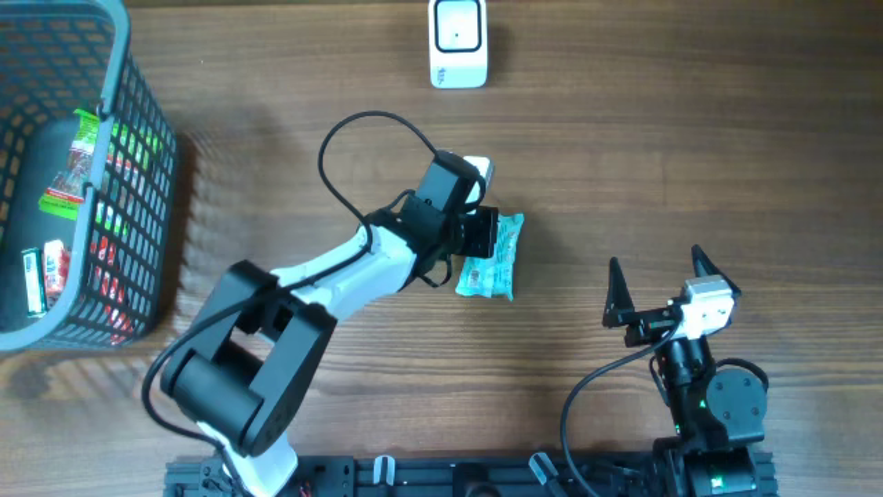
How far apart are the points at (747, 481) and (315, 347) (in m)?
0.46
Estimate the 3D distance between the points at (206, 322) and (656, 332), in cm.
45.8
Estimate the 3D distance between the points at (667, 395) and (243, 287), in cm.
46.7
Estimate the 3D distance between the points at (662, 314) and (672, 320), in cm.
1.2
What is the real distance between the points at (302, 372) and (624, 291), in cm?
39.0
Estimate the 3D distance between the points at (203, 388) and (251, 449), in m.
0.06
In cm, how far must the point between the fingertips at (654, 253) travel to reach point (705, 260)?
5.6
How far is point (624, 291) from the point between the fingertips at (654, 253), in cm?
7.5
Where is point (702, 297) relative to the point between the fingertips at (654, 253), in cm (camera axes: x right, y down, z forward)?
5.8, 5.2, 0.3
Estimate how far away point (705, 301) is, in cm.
73.8
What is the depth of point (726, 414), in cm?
58.3
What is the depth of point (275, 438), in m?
0.49
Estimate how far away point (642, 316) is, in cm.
68.2
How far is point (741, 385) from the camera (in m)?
0.59
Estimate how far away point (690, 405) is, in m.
0.63
